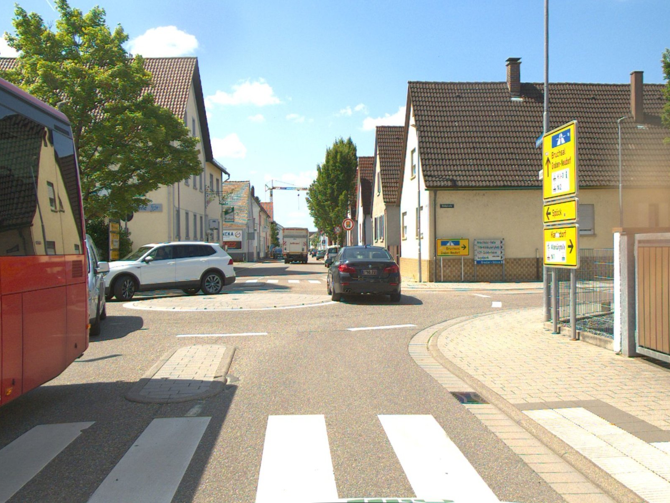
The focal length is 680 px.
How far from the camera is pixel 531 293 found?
20793 mm

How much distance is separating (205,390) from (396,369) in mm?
2610

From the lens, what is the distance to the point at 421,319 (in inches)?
563

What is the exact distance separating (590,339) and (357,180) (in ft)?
164

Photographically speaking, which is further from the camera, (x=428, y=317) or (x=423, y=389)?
(x=428, y=317)

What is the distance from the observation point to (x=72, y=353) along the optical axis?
715cm

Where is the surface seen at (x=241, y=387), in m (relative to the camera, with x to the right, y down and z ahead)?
(-1.01, 1.41, 7.39)

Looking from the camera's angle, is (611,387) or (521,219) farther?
(521,219)

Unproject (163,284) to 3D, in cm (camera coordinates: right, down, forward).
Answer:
(-519, 94, 2070)

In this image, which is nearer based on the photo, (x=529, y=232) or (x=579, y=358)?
(x=579, y=358)

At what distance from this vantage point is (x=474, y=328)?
12.3m

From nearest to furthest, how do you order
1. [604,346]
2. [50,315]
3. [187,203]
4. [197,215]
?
[50,315]
[604,346]
[187,203]
[197,215]

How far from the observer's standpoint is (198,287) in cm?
2145

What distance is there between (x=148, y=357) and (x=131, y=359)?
249mm

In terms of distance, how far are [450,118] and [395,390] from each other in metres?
25.2

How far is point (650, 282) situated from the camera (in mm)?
8639

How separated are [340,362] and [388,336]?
281 centimetres

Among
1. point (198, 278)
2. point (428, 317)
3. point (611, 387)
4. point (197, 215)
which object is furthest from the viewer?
point (197, 215)

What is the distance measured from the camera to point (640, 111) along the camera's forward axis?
3116cm

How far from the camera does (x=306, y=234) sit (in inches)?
2710

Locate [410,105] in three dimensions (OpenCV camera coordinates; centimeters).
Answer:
(366, -676, 3276)

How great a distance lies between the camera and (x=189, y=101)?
152 ft

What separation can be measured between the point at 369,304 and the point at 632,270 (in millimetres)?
9035
